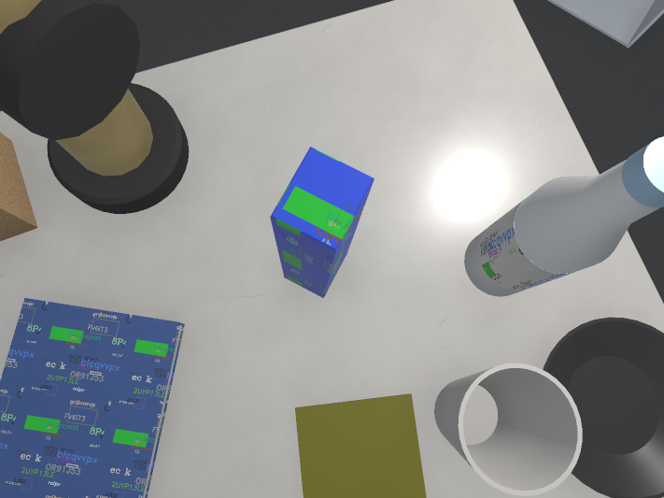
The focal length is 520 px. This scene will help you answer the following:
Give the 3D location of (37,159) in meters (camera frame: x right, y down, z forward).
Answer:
(-0.265, -0.081, 0.468)

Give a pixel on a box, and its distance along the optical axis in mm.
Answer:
[318,220], 271 mm

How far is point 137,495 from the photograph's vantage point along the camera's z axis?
0.398 m

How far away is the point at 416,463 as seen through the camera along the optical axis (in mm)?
424

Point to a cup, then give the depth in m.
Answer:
(513, 427), 0.408 m

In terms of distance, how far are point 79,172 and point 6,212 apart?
62 millimetres

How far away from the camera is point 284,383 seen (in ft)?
1.431

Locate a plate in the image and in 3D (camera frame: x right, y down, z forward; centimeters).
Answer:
[631,407], at (25.0, 13.2, 44.2)

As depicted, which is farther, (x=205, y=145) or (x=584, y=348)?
(x=205, y=145)

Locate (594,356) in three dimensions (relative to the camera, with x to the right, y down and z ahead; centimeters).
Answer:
(22.3, 9.1, 44.9)

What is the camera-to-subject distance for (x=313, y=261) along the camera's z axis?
323mm

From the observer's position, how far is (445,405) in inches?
15.18

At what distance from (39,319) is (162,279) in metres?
0.099

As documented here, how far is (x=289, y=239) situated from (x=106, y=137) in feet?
0.572

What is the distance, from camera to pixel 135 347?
422 millimetres

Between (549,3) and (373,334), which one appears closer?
(373,334)

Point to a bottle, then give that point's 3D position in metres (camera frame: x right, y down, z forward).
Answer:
[580, 218], at (0.140, -0.017, 0.297)

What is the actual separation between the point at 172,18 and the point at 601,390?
1374mm

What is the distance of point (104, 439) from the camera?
40.6 centimetres

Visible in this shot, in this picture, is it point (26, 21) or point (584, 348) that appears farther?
point (584, 348)

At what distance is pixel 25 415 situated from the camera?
407 millimetres
